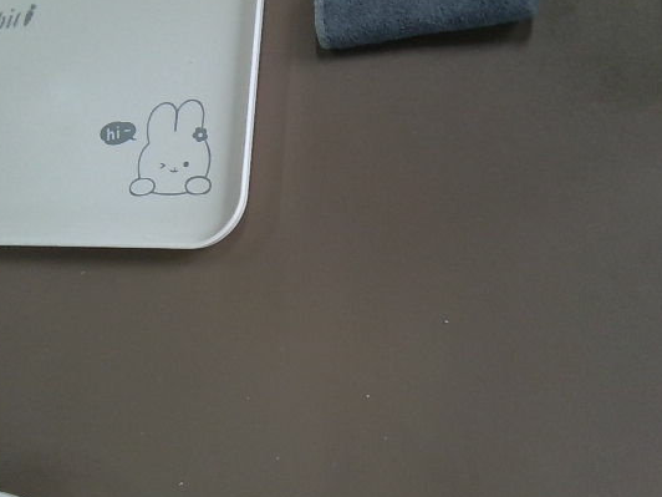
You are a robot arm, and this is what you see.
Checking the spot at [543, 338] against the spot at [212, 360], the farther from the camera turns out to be the spot at [212, 360].
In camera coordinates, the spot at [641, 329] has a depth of 27.9 centimeters.
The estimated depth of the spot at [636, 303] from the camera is 28.1 centimeters.
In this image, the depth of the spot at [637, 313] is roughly 28.0 centimeters.
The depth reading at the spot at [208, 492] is 33.1 centimeters.
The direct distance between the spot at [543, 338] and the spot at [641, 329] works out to 4.5 centimeters.
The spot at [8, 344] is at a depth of 39.0 centimeters.
